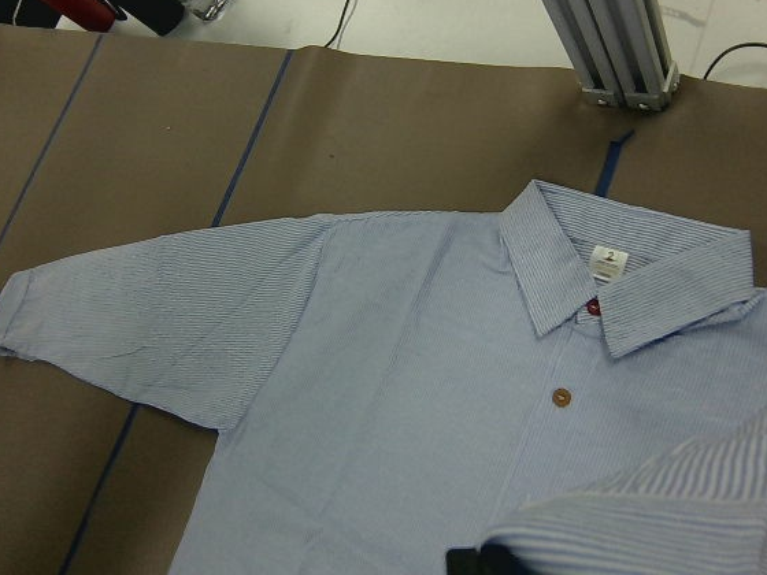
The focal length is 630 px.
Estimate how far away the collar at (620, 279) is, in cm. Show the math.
Physical size ~ 16.3 cm
Endpoints: (508, 252), (729, 306)
Size in pixels = sqrt((729 - 508)**2 + (306 - 252)**2) = 228 px
Distance = focal length * physical size / size in pixels = 630 * 16.3 / 228 = 45.0 cm
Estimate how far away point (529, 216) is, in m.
0.51
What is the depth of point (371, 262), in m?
0.57
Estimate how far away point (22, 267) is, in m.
0.84
